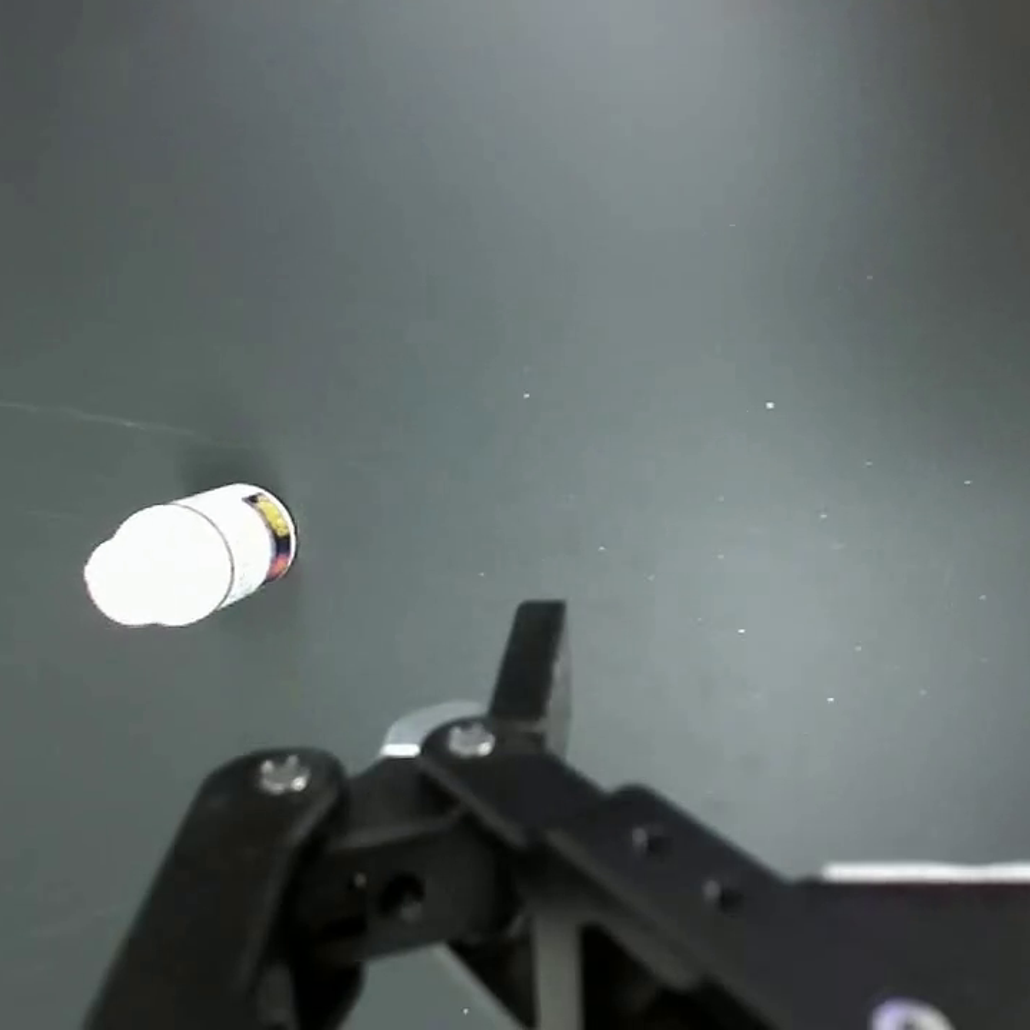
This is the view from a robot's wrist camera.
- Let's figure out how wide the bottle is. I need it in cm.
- Probably around 5.6 centimetres.
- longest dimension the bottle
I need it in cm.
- Somewhere around 10.7 centimetres.
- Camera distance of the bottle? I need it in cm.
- The bottle sits about 48.2 centimetres away.
